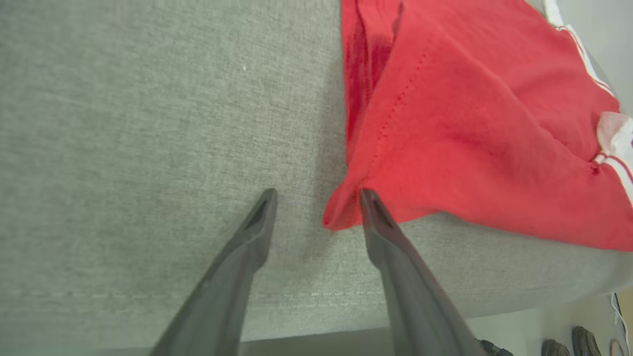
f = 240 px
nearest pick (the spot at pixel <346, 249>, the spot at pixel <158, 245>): the spot at pixel <158, 245>
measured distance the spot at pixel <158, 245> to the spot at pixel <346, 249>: 0.09 meters
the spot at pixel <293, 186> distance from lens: 0.12 meters
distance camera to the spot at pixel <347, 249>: 0.13 meters
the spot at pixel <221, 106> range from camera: 0.10 meters
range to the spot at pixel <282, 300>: 0.12 meters
